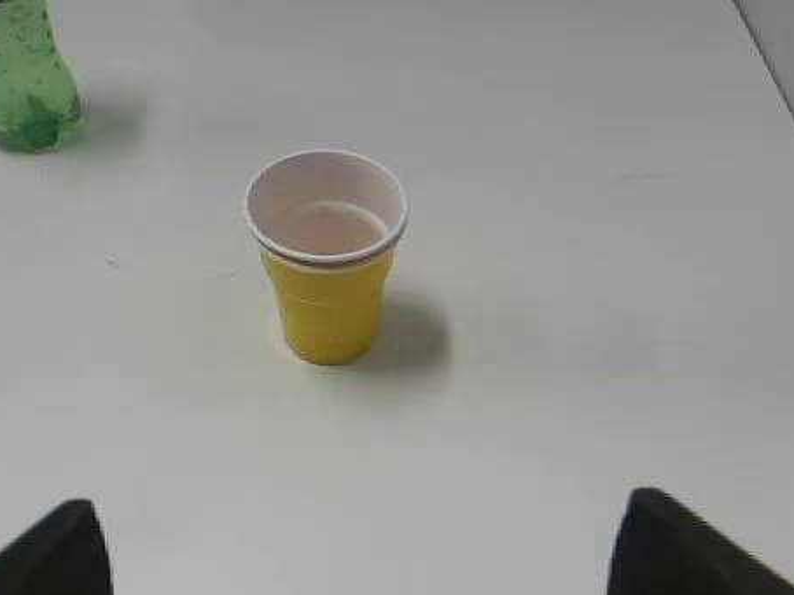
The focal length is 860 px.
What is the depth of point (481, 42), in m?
0.587
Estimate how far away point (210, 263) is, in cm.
46.0
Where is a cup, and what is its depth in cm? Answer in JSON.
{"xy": [326, 210], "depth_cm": 40.1}
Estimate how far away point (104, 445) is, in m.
0.390
